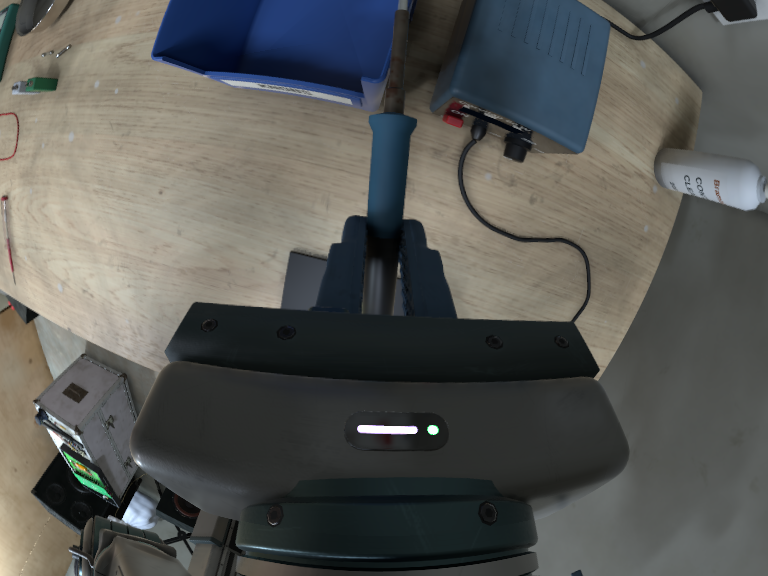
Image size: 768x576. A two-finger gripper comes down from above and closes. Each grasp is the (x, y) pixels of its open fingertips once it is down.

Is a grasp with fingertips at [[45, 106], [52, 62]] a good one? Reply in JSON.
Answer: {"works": true}

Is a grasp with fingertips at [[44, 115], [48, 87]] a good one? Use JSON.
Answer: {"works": false, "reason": "finger_hits_object"}

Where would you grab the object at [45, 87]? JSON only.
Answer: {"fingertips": [[42, 99], [48, 71]]}

